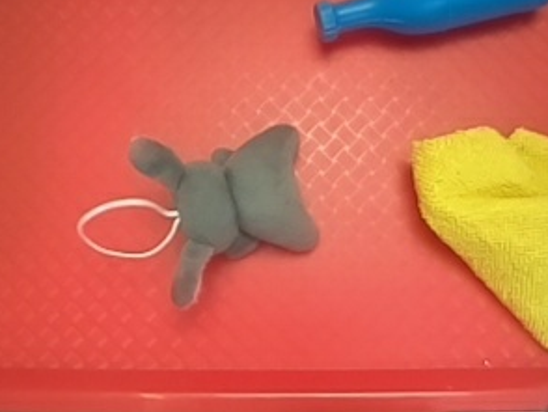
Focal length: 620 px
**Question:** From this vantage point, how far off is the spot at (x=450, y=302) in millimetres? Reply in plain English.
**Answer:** From the look of it, the spot at (x=450, y=302) is 280 millimeters from the camera.

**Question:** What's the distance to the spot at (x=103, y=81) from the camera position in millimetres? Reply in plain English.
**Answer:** The spot at (x=103, y=81) appears at a camera distance of 304 millimeters.

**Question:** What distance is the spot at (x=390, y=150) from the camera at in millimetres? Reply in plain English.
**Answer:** The distance from the camera to the spot at (x=390, y=150) is 292 millimeters.

